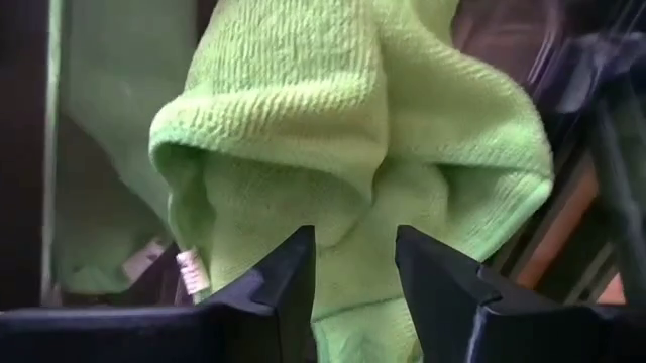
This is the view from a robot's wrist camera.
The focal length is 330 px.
From the wrist camera, does the white label at pixel (137,263) show up left or right of the gripper? Answer: Left.
how far ahead along the gripper direction is the white label at pixel (137,263)
Report lengths in m. Answer: 0.055 metres.
